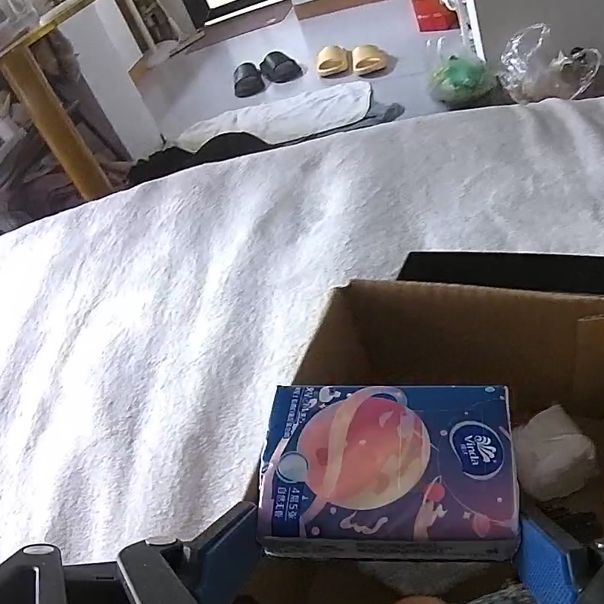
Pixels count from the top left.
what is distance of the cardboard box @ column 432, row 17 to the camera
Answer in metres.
1.67 metres.
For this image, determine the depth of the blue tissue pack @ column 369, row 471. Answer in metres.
0.13 metres.
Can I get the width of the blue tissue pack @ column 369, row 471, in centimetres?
4 centimetres.
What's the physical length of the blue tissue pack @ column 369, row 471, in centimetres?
6 centimetres.
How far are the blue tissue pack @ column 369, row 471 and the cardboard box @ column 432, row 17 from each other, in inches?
79 inches.
